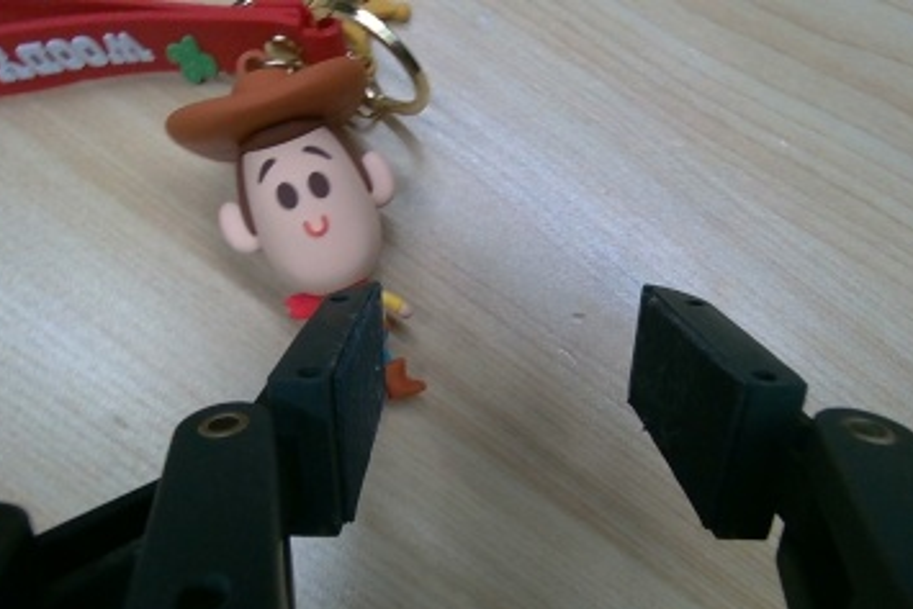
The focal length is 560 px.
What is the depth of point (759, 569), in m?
0.125
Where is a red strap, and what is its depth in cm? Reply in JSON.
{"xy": [1, 44], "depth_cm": 11.5}
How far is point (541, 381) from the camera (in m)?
0.128
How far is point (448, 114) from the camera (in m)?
0.137
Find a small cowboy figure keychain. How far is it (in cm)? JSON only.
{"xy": [315, 186], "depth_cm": 10.7}
